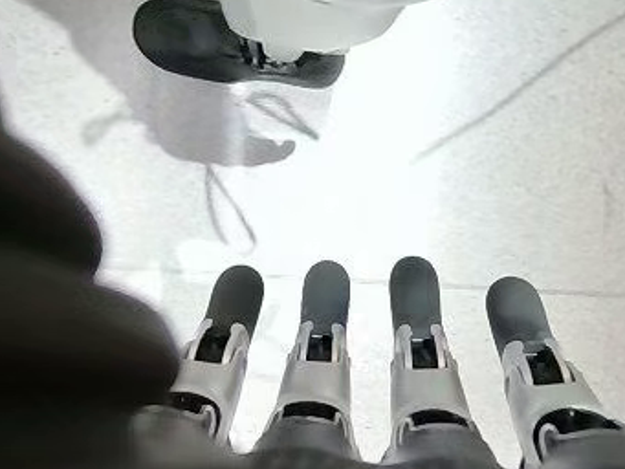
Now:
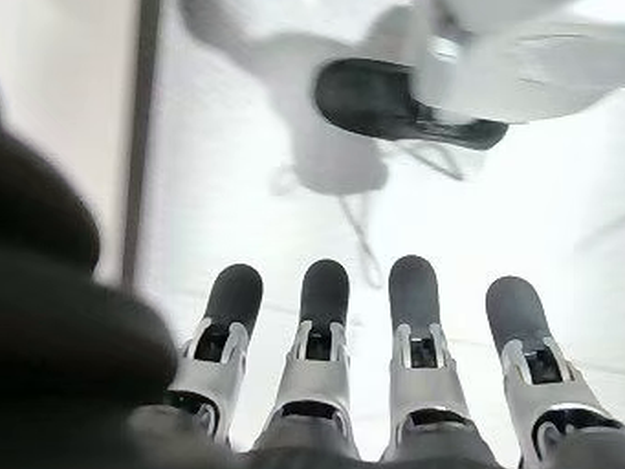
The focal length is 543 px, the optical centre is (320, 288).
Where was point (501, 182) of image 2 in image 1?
[337, 117]
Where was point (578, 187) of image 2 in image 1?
[407, 118]
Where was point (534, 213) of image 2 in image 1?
[371, 146]
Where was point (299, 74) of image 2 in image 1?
[112, 13]
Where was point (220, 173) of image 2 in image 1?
[45, 126]
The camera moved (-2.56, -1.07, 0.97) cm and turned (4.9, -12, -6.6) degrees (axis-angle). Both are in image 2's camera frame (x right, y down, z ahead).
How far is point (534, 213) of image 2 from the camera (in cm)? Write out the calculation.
In image 1: (371, 146)
Lens distortion: small
Without the rotation = (371, 146) rotated by (-4.9, 12, 6.6) degrees = (502, 203)
Parallax in x = 502 - 534 = -32 px
Pixels from centre = 502 - 320 = 182 px
Depth = (focal length · move right - pixels from centre · move ahead) / parallax = (543 · (-2.56) - 182 · 0.97) / (-32) = (-1390.08 - 176.54) / (-32) = -1566.62 / (-32) = 49.0 cm
